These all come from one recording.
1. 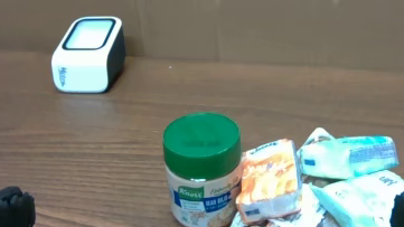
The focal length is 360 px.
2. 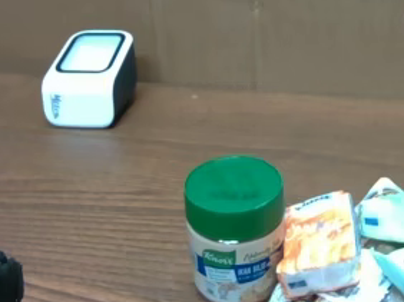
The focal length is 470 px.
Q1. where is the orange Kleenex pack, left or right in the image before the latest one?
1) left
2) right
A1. 2

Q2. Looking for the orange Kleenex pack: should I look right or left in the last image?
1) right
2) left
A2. 1

